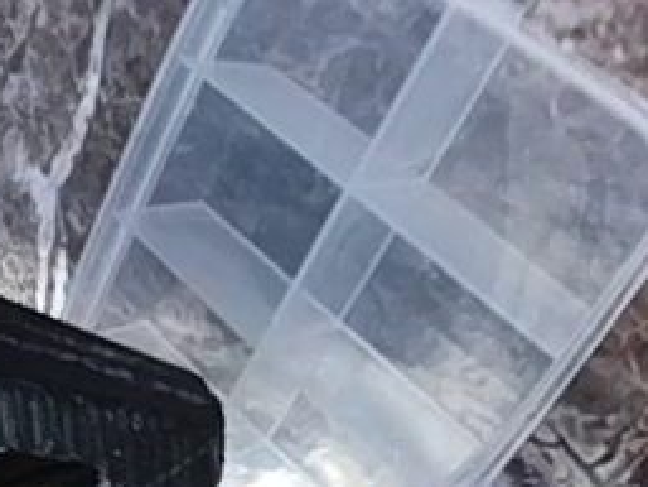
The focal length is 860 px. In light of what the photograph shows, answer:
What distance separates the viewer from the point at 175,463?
102 mm

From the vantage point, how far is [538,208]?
0.354 ft

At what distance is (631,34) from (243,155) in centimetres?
6.1

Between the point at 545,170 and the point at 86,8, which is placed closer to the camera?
the point at 545,170

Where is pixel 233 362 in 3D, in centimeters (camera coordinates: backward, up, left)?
(-13.7, -1.9, 1.5)

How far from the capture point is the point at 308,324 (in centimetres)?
12.8

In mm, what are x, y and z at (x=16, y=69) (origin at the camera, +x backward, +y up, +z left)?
(-162, 35, 61)

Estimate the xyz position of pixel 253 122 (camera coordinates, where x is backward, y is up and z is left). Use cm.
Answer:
(-13.0, 1.8, 1.1)

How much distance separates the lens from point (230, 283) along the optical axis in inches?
5.34

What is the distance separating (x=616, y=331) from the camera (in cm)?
10.5

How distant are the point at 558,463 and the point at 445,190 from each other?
1.56 inches

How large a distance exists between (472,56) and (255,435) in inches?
2.67

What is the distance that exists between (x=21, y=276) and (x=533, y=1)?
0.114 meters

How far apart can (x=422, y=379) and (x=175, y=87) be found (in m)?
0.062

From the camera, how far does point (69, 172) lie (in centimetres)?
15.6

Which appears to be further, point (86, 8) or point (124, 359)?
point (86, 8)

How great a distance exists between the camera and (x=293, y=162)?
0.127m

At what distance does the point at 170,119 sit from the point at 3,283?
5.9 cm

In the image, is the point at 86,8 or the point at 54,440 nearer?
the point at 54,440

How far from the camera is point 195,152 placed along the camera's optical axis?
13.8 cm

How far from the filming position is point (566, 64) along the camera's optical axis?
0.104 metres
